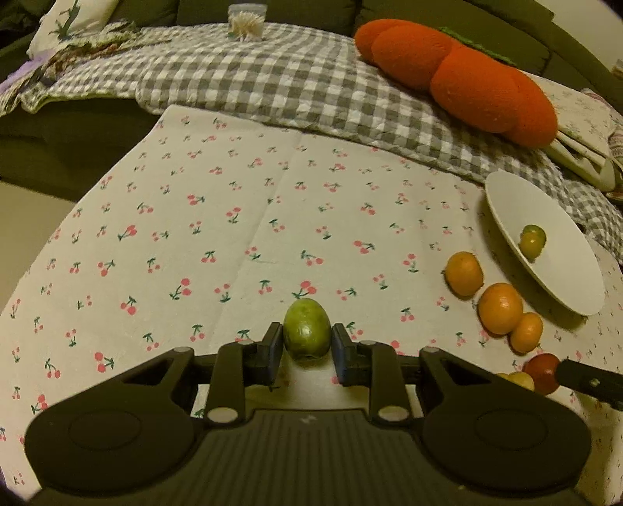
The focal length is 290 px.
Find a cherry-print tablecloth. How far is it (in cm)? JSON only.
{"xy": [233, 217], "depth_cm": 23.5}
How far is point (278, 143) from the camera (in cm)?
31.2
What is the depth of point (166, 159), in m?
0.272
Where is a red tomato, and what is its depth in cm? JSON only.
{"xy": [543, 371], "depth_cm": 16.4}
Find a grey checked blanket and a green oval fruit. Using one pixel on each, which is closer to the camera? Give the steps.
Grey checked blanket: pixel (253, 78), depth ≈ 31.2 cm
Green oval fruit: pixel (307, 327), depth ≈ 14.4 cm
Depths: 14.4 < 31.2
Closer: green oval fruit
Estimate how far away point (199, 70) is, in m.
0.311
